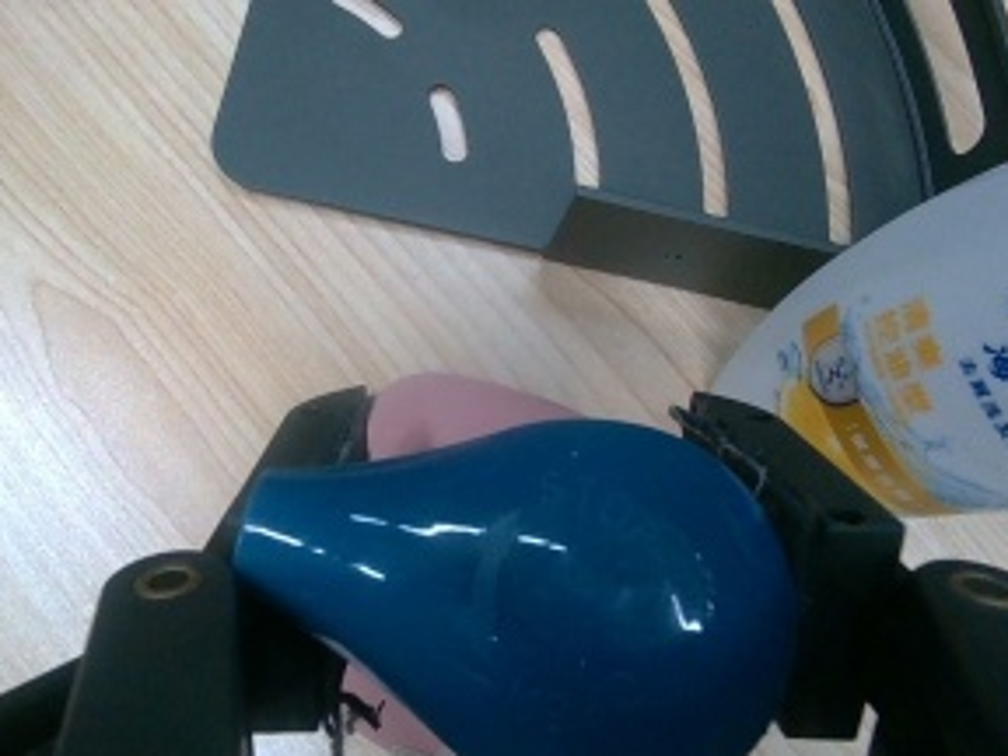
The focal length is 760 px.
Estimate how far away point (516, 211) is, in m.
0.225
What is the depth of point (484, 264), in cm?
22.3
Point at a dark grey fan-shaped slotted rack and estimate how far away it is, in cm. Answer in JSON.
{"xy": [323, 131], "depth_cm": 22.4}
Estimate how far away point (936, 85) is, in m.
0.236
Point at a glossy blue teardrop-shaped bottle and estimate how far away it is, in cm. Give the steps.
Position in the image: (537, 568)
Edges: (405, 459), (751, 743)
Span in pixels = sqrt((751 - 405)^2 + (743 - 459)^2) = 448 px
True span ≈ 4.3 cm
Distance from the camera = focal length * true span / span in pixels = 760 * 4.3 / 448 = 7.3 cm
